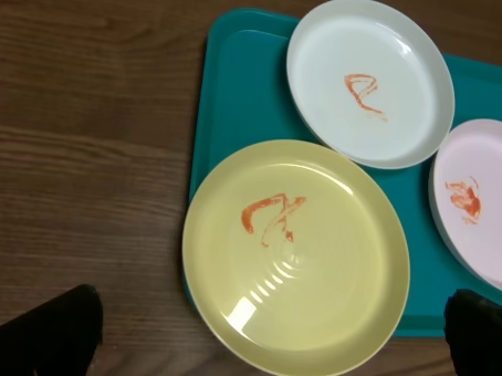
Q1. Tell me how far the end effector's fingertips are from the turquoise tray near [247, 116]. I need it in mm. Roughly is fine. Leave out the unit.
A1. 257

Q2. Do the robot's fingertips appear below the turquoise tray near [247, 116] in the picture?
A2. yes

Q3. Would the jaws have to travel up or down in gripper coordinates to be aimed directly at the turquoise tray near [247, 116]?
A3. down

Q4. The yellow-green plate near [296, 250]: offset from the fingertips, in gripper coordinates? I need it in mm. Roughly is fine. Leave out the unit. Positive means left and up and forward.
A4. (-19, -110, 167)

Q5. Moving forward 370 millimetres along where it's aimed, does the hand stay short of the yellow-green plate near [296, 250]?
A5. no

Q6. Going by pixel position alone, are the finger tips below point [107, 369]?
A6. no

